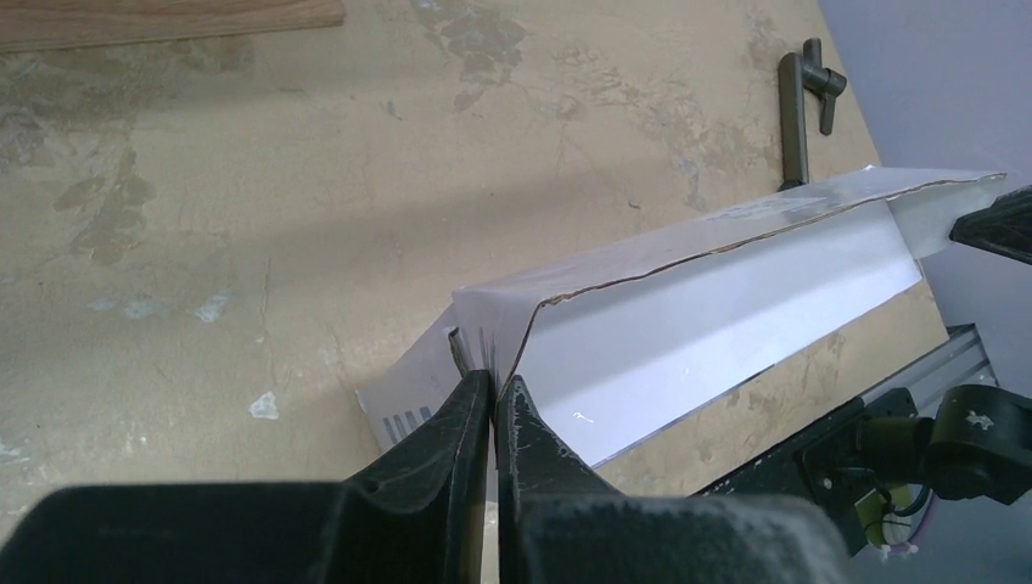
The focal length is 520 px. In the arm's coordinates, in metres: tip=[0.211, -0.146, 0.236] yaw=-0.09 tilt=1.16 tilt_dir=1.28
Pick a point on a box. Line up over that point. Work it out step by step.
Box: at (639, 325)
Spot straight below the gripper: (378, 416)
Offset right in the image ≈ 0.064 m
Offset up in the image ≈ 0.026 m
Image right, in the arm's axes = (cos(yaw), sin(yaw)) = (cos(-0.09), sin(-0.09)) = (0.996, -0.090)
Image up, in the arm's axes = (-sin(yaw), cos(yaw)) = (0.090, 0.996)
Move = offset right · image right + offset up · image up = 0.064 · (0.996, -0.090) + 0.026 · (0.090, 0.996) = (0.066, 0.020) m
New position = tip + move = (0.211, -0.146) + (0.066, 0.020) = (0.277, -0.126) m
Length of the move = √(0.066² + 0.020²) = 0.069 m
Already lined up (within 0.02 m)? 0.069 ≥ 0.02, so no
